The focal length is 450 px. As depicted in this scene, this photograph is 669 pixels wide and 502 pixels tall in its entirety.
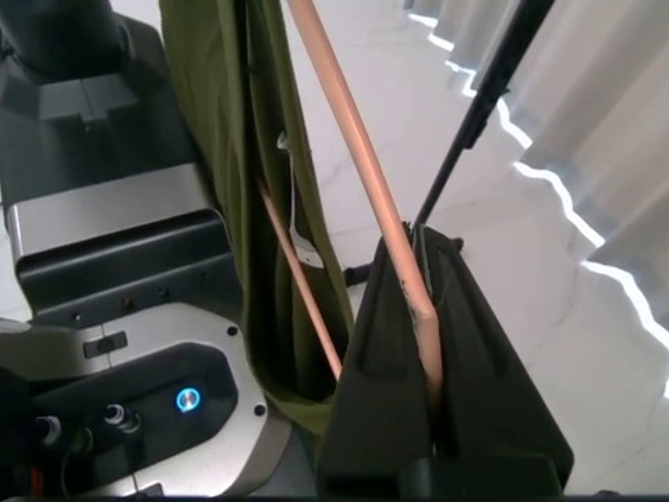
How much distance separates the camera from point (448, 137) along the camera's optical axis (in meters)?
1.545

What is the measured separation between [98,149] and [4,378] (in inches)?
8.13

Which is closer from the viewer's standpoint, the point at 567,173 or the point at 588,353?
the point at 588,353

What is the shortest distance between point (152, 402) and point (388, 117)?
140.1cm

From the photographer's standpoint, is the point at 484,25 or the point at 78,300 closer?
the point at 78,300

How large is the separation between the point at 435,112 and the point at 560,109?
0.438m

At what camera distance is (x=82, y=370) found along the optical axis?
0.312 meters

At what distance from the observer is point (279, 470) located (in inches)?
12.02

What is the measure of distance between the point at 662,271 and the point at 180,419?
4.482 ft

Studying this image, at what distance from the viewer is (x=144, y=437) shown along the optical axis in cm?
31.0

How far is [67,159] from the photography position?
383 mm

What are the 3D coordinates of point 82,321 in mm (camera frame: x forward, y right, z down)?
(345, -183, 51)

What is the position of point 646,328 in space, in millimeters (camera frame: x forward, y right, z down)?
(1227, 910, 227)

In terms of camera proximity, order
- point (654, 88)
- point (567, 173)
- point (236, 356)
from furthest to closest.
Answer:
1. point (567, 173)
2. point (654, 88)
3. point (236, 356)

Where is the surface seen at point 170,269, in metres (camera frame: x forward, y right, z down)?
(0.369, -0.128, 0.015)

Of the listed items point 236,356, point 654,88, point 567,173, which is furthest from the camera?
point 567,173

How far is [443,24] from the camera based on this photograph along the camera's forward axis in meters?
1.782

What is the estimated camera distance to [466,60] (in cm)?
169.7

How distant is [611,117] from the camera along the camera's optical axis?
49.28 inches

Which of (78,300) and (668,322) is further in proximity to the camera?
(668,322)

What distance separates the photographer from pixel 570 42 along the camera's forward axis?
1301mm

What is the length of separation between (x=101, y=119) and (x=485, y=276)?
1084 mm

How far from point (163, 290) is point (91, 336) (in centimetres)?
5.7
